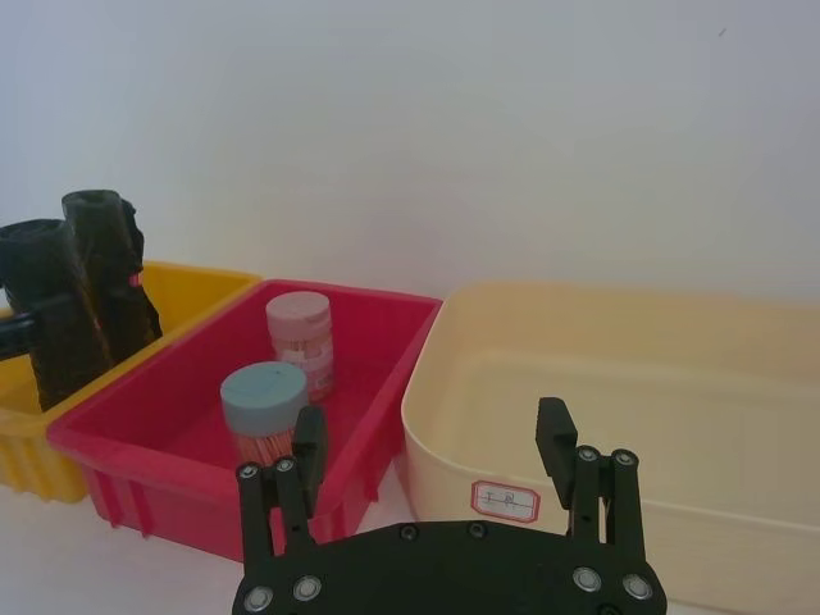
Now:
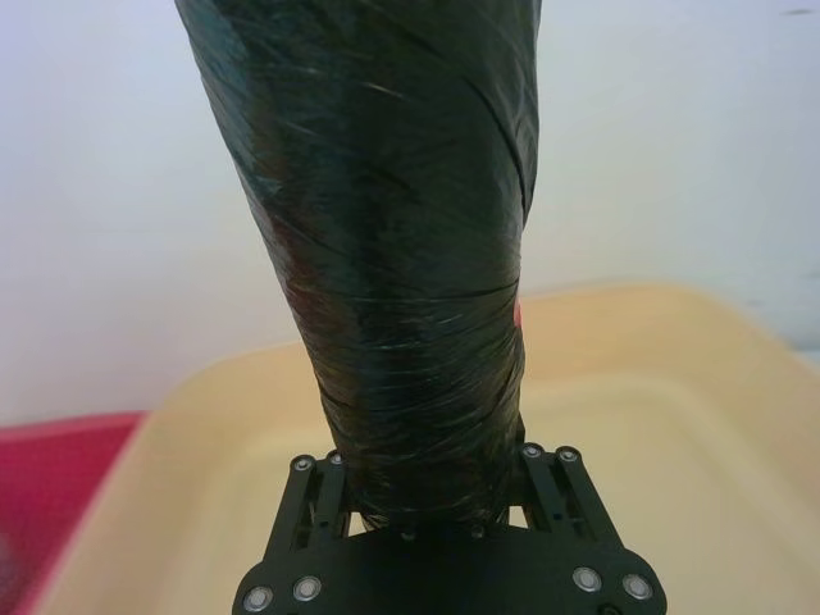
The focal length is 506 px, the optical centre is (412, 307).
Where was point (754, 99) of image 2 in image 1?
out of view
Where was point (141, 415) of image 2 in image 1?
[439, 302]
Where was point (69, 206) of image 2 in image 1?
[428, 148]
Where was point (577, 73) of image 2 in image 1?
out of view
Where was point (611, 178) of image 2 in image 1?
out of view
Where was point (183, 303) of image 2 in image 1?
[472, 236]
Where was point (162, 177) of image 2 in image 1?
[504, 141]
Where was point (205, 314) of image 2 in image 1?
[484, 249]
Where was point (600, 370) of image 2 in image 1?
[798, 378]
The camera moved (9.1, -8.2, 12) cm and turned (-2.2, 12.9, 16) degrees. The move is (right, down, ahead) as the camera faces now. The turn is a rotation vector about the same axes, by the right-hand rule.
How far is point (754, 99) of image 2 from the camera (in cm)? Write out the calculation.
Same point in image 1: out of view, so can't triangulate
Estimated depth ≈ 28.0 cm
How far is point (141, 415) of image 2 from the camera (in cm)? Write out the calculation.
Same point in image 1: (439, 302)
Lens distortion: small
Without the rotation = (439, 302) rotated by (2.2, -12.9, -16) degrees = (320, 291)
Parallax in x = 320 − 141 = 179 px
Pixels from centre = 320 − 412 = -92 px
Depth = (focal length × move right − pixels from centre × move ahead) ÷ parallax = (506 × 9.1 − (-92) × 12) ÷ 179 = (4604.6 − (-1104)) ÷ 179 = 5708.6 ÷ 179 = 31.9 cm
